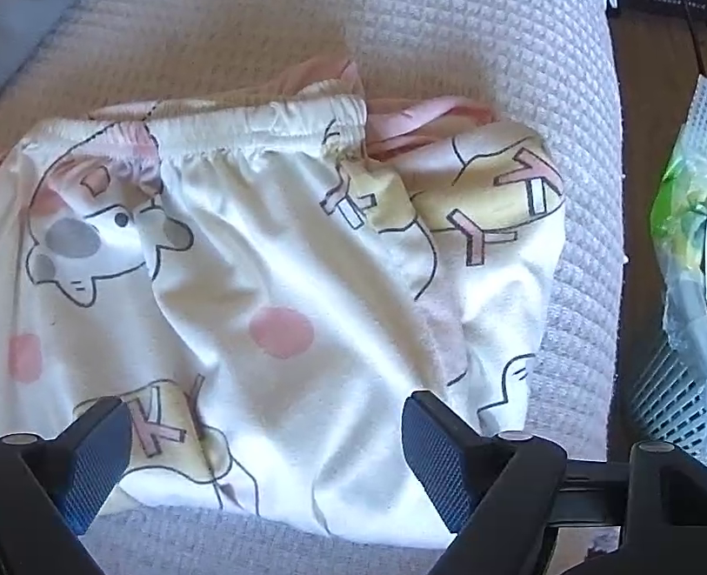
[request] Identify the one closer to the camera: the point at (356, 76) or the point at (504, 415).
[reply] point at (504, 415)
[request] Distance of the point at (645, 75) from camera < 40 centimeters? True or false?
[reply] False
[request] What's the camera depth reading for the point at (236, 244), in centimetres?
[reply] 22.6
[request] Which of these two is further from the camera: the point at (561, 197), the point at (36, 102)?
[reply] point at (36, 102)
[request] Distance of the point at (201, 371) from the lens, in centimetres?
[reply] 21.0
